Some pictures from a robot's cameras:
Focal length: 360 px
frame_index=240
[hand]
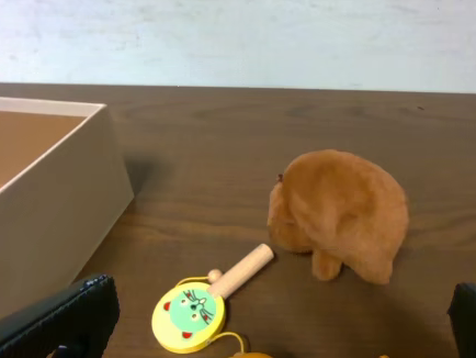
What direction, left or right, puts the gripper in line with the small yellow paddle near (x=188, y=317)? Left.
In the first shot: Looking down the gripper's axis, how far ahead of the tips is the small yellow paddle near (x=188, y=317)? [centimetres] 10.7 cm.
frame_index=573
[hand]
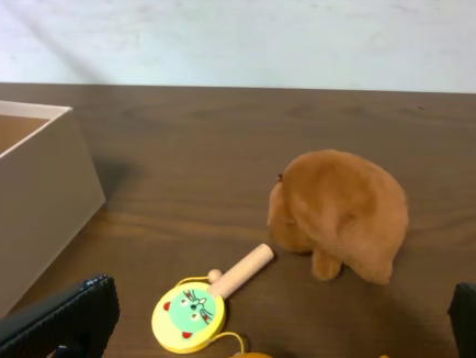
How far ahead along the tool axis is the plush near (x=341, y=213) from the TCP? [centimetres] 14.1 cm.
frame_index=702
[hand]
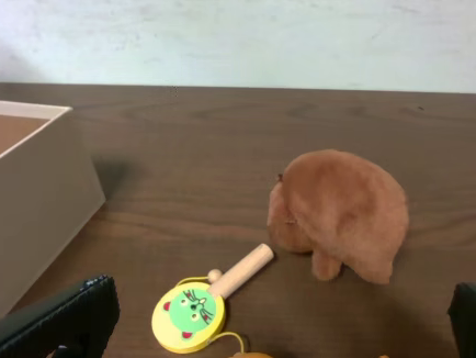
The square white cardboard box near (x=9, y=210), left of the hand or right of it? Left.
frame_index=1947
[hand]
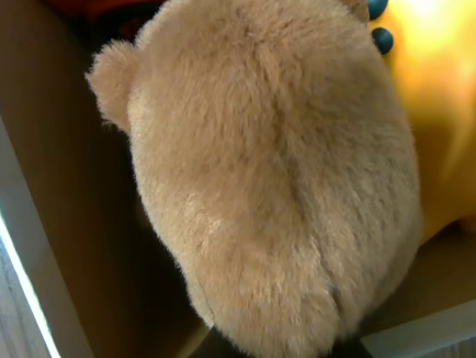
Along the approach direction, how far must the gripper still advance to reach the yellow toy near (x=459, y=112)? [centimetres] 5.3 cm.
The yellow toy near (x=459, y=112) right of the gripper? Yes.
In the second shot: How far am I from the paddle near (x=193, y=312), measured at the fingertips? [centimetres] 16.9 cm.
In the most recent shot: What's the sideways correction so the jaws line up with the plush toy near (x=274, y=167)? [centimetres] Left 0.1 cm.
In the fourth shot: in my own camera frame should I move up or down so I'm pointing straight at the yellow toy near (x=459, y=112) Up.
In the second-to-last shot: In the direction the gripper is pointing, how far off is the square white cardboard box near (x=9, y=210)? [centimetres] 14.0 cm.
